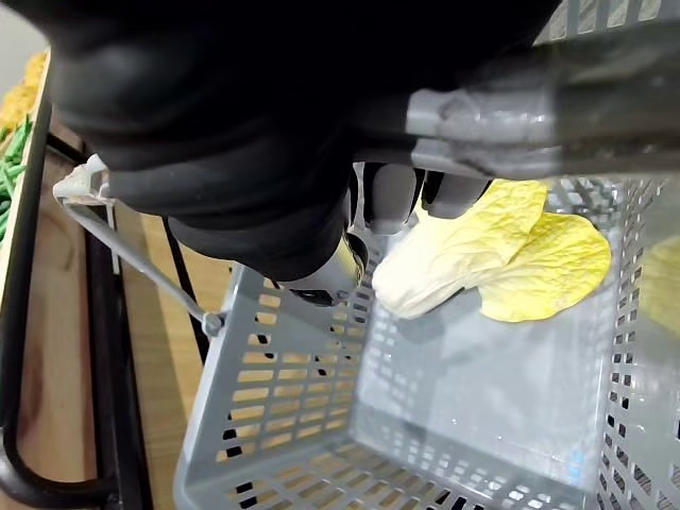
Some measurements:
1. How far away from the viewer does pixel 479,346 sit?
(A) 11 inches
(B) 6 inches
(A) 11 inches
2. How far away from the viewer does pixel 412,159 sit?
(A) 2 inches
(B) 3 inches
(B) 3 inches
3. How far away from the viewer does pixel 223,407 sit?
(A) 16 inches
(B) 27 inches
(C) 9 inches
(C) 9 inches
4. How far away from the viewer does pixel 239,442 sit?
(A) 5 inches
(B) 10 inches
(B) 10 inches
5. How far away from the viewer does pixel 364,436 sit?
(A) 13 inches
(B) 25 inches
(A) 13 inches
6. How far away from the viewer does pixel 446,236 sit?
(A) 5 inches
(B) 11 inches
(B) 11 inches
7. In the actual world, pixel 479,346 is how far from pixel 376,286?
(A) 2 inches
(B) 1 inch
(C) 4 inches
(C) 4 inches
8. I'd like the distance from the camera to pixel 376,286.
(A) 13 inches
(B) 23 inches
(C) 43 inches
(A) 13 inches
